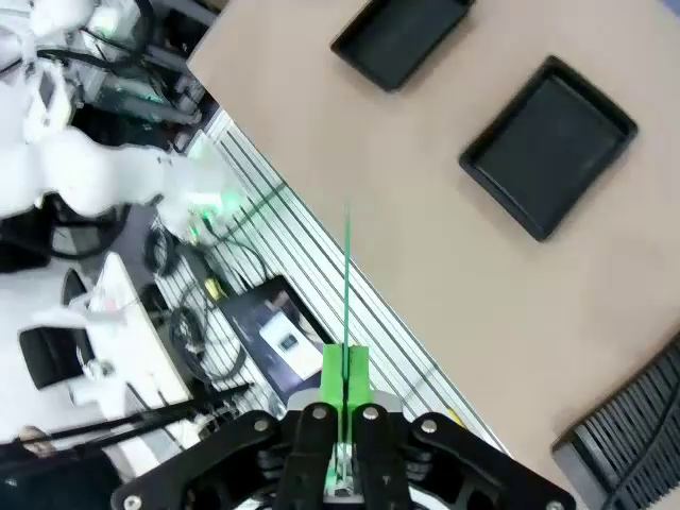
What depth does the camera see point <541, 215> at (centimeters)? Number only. 40.4
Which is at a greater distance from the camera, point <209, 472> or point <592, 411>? point <592, 411>
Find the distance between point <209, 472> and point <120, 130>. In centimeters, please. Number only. 252.9
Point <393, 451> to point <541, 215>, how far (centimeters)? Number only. 40.0
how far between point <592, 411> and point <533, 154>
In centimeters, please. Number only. 32.0
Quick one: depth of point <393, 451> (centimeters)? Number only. 8.9
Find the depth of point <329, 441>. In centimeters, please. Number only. 9.5
